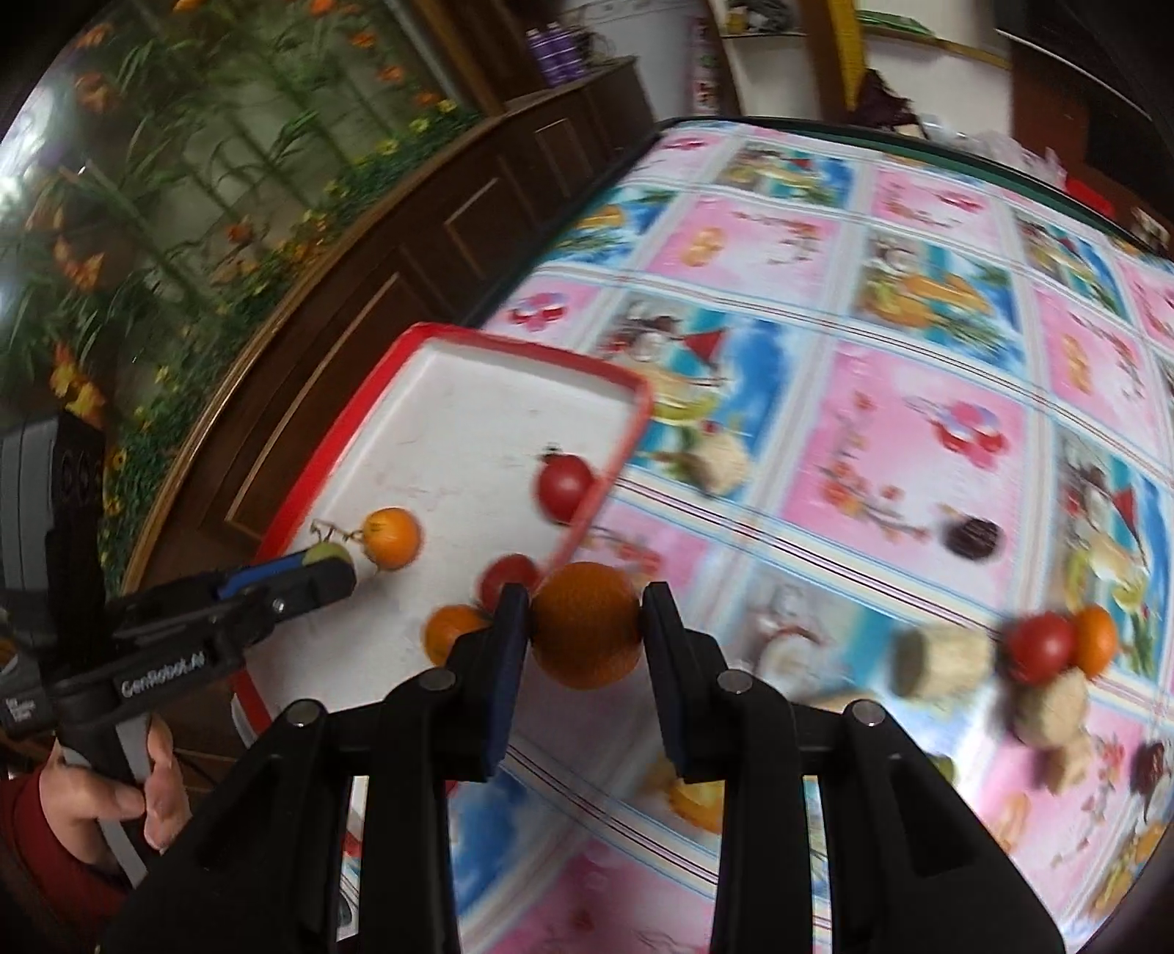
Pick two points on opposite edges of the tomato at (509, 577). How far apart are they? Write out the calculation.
Physical size ≈ 2.9 cm
Edge pixels: (478, 595), (534, 564)
Apparent size = √((534 − 478)² + (595 − 564)²) = 64 px
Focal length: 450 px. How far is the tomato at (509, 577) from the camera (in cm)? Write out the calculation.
Distance = focal length × physical size / apparent size = 450 × 2.9 / 64 = 20.4 cm
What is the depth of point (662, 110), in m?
1.182
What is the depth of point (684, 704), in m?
0.073
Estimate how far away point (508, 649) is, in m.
0.087
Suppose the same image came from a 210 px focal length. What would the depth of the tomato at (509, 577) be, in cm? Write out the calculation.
Distance = focal length × physical size / apparent size = 210 × 2.9 / 64 = 9.5 cm
